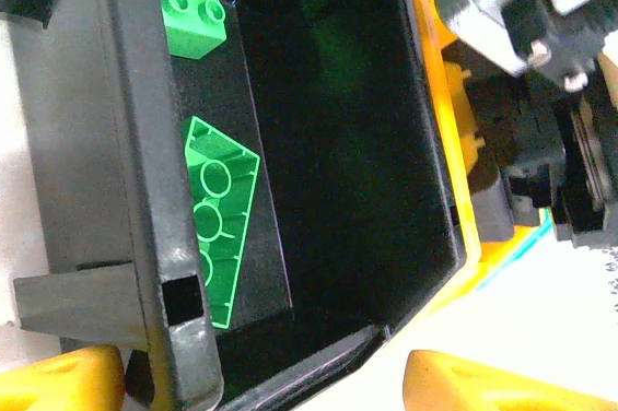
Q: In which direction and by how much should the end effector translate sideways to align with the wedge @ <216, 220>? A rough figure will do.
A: 17 millimetres left.
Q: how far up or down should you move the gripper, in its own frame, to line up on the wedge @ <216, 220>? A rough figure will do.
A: 4 millimetres up.
